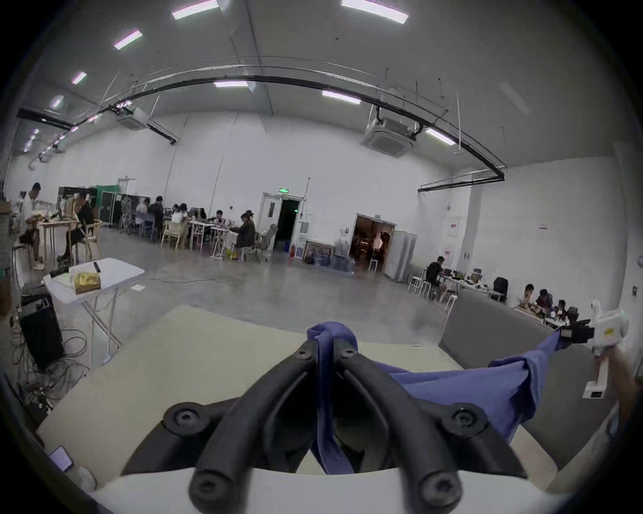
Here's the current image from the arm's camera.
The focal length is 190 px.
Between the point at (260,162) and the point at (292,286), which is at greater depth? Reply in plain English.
In this photo, of the point at (260,162) and the point at (292,286), the more distant one is the point at (260,162).
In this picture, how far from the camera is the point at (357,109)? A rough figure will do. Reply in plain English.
From where the picture was taken, the point at (357,109) is about 4.9 m away.
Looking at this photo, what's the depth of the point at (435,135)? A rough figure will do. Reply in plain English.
The point at (435,135) appears at a camera distance of 4.7 m.
